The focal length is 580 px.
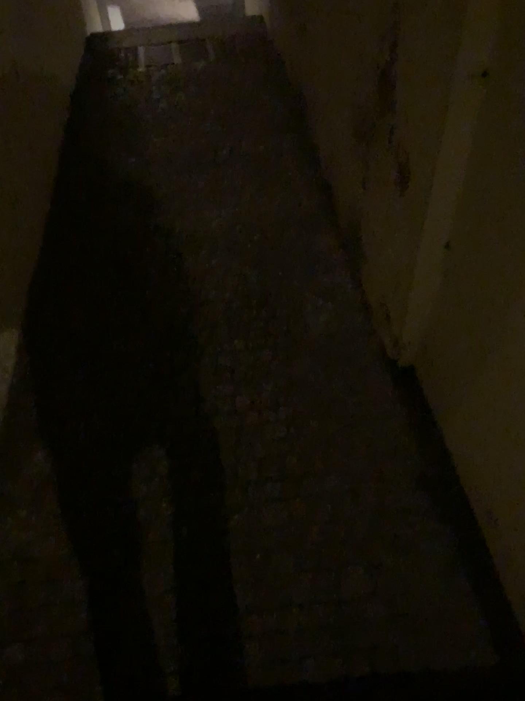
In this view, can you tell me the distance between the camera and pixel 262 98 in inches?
133

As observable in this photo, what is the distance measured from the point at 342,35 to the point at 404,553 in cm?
172

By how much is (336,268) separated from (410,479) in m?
0.95

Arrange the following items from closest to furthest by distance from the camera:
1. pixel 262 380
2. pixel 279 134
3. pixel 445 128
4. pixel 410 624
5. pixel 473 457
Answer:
1. pixel 445 128
2. pixel 410 624
3. pixel 473 457
4. pixel 262 380
5. pixel 279 134

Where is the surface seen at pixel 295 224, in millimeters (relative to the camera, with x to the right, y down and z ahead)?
(146, -509, 2514)

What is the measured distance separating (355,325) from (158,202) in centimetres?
117

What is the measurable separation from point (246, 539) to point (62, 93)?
265 centimetres

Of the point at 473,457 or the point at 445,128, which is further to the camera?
the point at 473,457

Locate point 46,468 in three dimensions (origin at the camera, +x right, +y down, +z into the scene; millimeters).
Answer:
(-639, 372, 1740)

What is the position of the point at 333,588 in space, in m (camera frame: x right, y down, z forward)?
(0.18, 0.61, 1.46)

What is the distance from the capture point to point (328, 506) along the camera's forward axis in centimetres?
161

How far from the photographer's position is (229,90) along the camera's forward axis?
137 inches

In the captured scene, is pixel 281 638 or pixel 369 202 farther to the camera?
pixel 369 202

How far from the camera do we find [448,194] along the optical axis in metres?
1.42

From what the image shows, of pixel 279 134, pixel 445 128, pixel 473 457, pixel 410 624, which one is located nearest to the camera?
pixel 445 128

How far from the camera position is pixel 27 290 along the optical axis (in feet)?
7.37

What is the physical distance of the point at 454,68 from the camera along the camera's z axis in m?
1.22

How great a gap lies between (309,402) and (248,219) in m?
1.03

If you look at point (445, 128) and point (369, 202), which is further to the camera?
point (369, 202)

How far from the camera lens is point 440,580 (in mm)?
1462

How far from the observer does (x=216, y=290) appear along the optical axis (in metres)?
2.26

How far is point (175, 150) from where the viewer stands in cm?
303

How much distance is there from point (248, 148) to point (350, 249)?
0.99 meters
